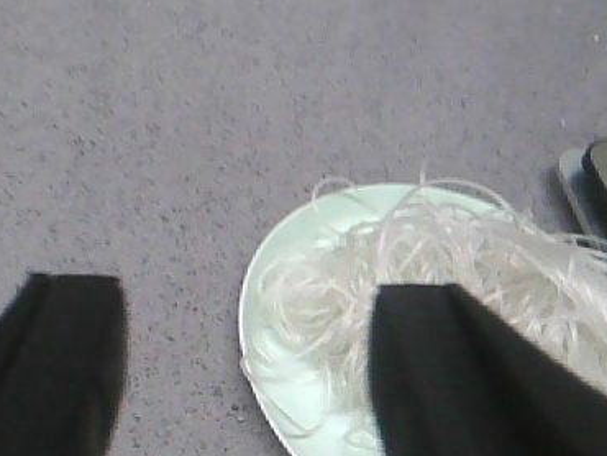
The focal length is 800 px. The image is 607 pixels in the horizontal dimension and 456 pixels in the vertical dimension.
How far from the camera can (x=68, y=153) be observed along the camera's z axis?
1.380 feet

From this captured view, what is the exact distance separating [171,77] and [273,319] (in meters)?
0.188

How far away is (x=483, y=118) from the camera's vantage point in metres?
0.512

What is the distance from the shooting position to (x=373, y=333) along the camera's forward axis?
118mm

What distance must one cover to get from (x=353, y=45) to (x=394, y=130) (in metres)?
0.089

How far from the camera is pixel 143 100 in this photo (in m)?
0.462

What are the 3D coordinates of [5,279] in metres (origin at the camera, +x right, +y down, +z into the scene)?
(-0.135, 0.023, 0.361)

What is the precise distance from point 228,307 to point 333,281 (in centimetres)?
5.5

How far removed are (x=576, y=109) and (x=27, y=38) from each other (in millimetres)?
357

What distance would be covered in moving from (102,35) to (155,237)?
0.172 m

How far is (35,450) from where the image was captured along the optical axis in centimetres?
7.8

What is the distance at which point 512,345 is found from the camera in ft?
0.319

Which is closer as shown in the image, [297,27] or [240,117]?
[240,117]

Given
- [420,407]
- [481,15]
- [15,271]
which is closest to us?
[420,407]

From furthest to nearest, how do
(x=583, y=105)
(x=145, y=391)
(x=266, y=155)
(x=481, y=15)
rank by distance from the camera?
(x=481, y=15)
(x=583, y=105)
(x=266, y=155)
(x=145, y=391)

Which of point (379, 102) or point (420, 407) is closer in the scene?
point (420, 407)

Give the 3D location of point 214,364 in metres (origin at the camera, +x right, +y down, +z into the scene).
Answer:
(-0.039, 0.059, 0.355)

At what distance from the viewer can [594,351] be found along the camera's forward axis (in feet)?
1.015

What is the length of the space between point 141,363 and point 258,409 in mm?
53

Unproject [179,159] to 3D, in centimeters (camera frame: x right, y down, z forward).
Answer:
(-6.8, -3.7, 43.4)

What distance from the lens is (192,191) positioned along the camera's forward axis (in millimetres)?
420

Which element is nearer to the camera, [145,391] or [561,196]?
[145,391]

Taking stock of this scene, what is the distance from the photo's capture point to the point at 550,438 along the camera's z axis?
0.083m
